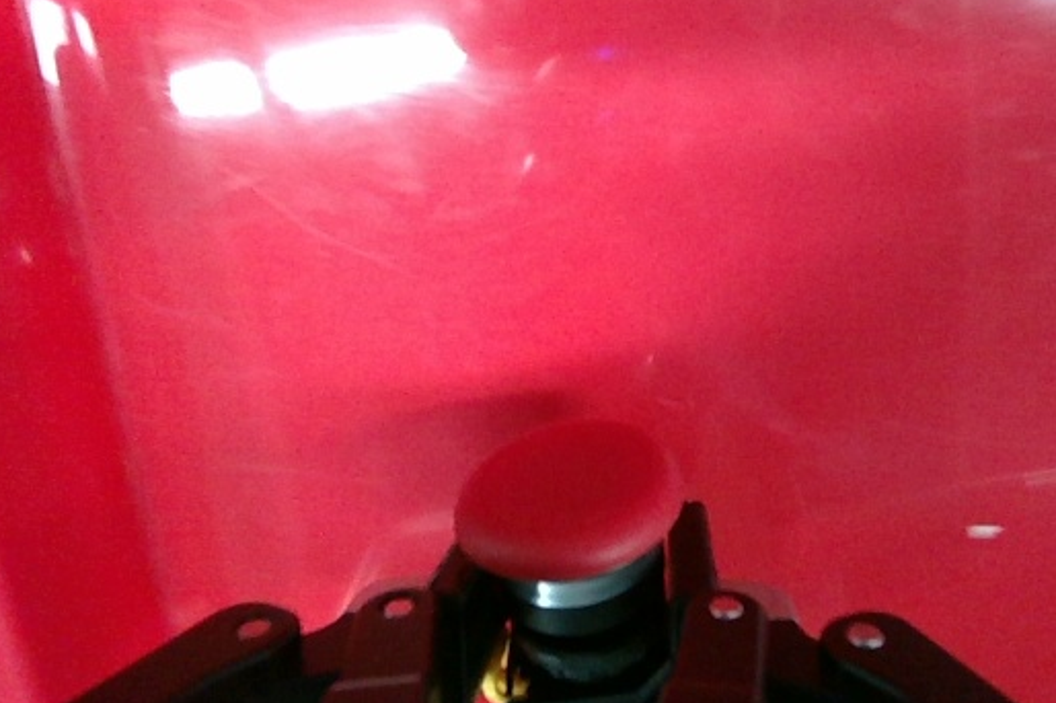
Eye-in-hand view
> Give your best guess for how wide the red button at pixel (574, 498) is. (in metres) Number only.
0.037
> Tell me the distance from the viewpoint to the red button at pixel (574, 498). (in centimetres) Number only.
13.0
